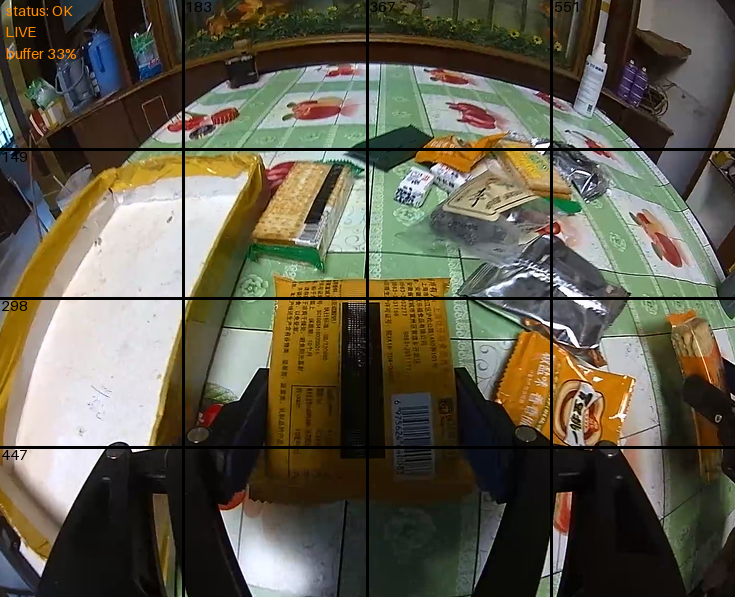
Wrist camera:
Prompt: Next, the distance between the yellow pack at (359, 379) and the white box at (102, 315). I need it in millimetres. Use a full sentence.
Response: The yellow pack at (359, 379) and the white box at (102, 315) sit about 195 mm from each other.

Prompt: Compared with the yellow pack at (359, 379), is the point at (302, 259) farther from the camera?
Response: yes

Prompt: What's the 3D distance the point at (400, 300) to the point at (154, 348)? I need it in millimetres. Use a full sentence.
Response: The distance from the point at (400, 300) to the point at (154, 348) is 145 mm.

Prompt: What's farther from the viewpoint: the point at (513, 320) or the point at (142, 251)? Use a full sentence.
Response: Depth comparison of the point at (513, 320) and the point at (142, 251): the farther is the point at (142, 251).

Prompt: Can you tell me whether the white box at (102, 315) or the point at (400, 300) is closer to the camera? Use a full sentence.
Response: Comparing how far the white box at (102, 315) and the point at (400, 300) are from the camera, the nearer is the point at (400, 300).

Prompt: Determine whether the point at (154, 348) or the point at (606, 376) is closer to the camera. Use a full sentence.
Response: Between the point at (154, 348) and the point at (606, 376), the one that comes first in depth is the point at (606, 376).

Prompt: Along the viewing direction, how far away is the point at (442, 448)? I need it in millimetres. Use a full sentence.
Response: The distance from the camera to the point at (442, 448) is 91 mm.

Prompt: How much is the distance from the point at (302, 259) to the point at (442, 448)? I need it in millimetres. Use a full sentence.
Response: The point at (302, 259) and the point at (442, 448) are 133 mm apart.

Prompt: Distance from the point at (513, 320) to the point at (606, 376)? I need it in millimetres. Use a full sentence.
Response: The distance of the point at (606, 376) from the point at (513, 320) is about 67 mm.

